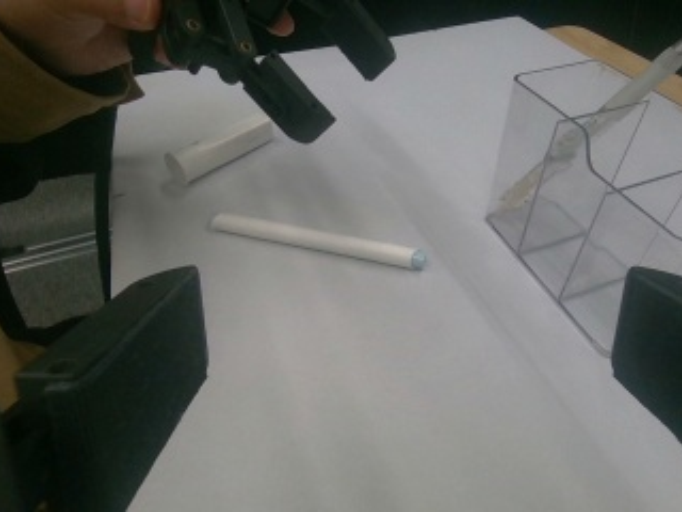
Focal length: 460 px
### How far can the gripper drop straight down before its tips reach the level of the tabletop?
0.127 m.

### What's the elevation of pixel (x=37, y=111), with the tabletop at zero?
0.074 m.

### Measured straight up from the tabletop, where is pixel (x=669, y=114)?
0.096 m.

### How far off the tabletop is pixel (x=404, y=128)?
0.000 m.

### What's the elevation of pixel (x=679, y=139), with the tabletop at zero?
0.088 m.

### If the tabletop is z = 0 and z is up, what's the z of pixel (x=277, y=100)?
0.113 m.

